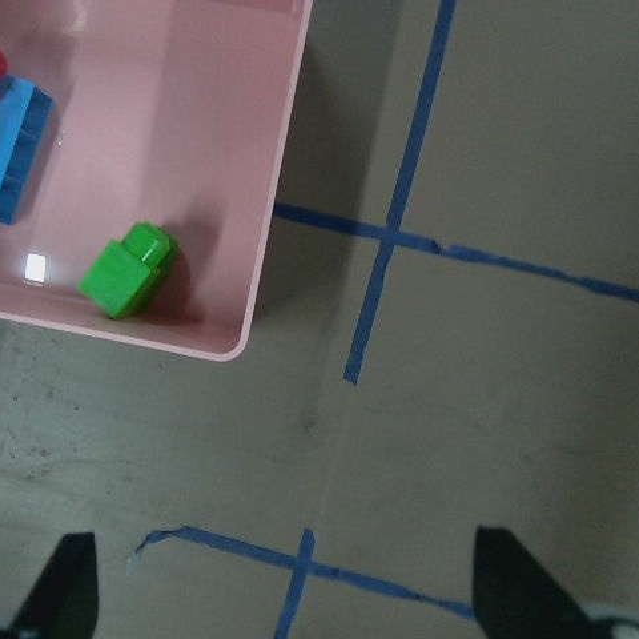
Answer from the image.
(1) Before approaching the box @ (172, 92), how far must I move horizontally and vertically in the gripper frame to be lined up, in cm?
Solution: 5.8 left, 18.7 up
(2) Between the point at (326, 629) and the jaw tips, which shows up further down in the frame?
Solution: the point at (326, 629)
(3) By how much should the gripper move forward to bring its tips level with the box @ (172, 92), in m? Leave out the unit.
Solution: 0.285
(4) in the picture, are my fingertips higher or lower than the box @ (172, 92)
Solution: lower
